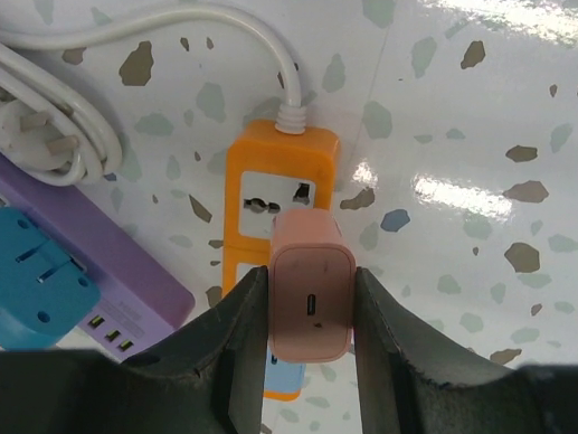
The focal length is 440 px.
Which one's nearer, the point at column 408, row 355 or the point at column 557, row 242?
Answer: point at column 408, row 355
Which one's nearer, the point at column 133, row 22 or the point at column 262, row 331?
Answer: point at column 262, row 331
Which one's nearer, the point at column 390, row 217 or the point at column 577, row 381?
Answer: point at column 577, row 381
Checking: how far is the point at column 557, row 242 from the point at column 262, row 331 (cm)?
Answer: 17.0
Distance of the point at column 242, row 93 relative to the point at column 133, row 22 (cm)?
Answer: 5.7
